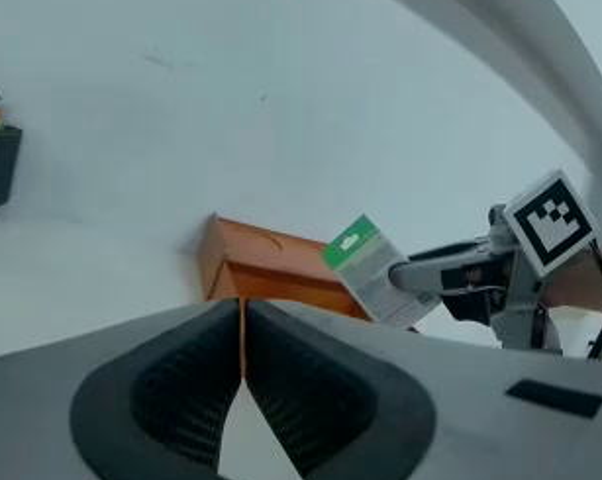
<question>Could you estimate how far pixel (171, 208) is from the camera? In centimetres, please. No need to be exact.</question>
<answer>45 cm</answer>
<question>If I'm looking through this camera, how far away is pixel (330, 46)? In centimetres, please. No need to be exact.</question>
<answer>45 cm</answer>
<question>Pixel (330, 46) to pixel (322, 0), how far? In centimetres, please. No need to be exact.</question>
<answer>9 cm</answer>
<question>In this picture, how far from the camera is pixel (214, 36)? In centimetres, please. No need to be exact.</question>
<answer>37 cm</answer>
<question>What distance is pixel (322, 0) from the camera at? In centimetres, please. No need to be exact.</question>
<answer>41 cm</answer>
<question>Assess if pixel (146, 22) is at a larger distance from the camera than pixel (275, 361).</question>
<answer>yes</answer>
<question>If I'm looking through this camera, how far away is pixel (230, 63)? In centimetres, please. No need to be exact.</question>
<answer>40 cm</answer>
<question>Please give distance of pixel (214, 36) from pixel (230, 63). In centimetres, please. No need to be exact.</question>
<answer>5 cm</answer>
